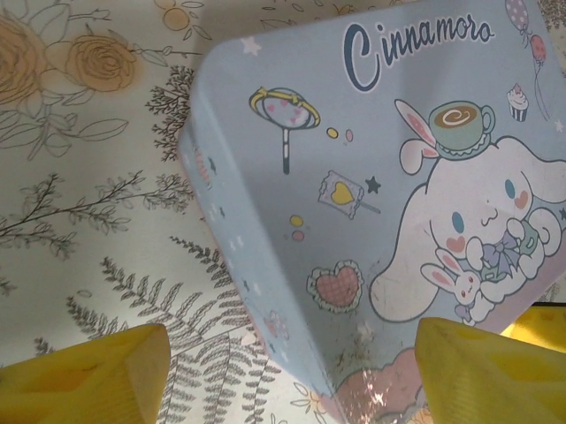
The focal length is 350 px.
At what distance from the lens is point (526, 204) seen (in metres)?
0.145

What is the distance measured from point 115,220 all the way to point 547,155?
0.194 metres

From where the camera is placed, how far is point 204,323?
0.519ft

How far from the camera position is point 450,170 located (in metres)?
0.128

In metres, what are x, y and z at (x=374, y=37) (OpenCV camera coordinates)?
(0.031, -0.061, 0.118)

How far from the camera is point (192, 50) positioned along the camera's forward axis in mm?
169

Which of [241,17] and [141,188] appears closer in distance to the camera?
[141,188]

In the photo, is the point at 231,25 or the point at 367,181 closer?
the point at 367,181

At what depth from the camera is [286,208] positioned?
0.325 ft

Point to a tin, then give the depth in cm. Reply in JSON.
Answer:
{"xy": [354, 177], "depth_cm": 11.0}

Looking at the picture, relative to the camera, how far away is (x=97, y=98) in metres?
0.150

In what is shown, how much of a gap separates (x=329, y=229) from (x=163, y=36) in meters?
0.130

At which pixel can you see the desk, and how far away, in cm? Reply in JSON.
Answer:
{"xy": [88, 221], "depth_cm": 14.4}

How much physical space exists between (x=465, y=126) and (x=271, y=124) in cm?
8.2

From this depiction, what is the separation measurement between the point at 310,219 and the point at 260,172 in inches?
0.80

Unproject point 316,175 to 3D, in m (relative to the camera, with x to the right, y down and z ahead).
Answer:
(0.009, -0.011, 0.104)

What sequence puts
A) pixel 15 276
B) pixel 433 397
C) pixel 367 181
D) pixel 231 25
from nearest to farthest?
1. pixel 433 397
2. pixel 367 181
3. pixel 15 276
4. pixel 231 25

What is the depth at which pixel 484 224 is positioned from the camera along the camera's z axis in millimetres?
133

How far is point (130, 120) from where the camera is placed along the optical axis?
155 millimetres
